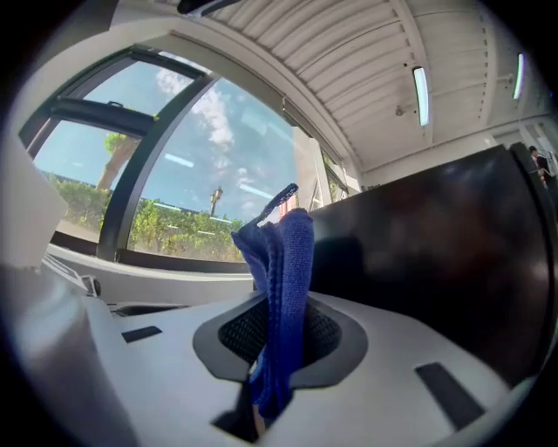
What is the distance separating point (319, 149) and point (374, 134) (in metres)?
1.643

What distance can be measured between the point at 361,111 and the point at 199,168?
282.6 cm

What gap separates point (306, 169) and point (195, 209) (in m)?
1.493

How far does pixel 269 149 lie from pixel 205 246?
1146 mm

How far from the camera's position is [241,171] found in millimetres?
970

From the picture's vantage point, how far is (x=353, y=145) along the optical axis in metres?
2.542

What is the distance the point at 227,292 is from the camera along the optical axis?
0.927 feet

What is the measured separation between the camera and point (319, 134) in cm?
200.9

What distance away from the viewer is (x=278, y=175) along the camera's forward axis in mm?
1294

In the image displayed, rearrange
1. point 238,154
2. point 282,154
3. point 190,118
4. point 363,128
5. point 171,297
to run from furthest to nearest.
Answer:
point 363,128
point 282,154
point 238,154
point 190,118
point 171,297

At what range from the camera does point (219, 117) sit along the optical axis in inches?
32.75

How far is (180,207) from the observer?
605 millimetres

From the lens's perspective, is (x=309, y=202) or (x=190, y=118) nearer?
(x=190, y=118)

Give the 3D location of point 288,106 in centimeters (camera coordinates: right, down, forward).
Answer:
(7.7, -162.2, 144.3)

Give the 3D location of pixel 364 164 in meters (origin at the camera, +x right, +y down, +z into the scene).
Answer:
(2.211, -1.623, 3.033)

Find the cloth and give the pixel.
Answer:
[284,271]

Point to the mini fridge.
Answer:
(435, 262)

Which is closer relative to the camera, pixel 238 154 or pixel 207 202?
pixel 207 202

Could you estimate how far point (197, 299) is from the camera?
0.232 meters
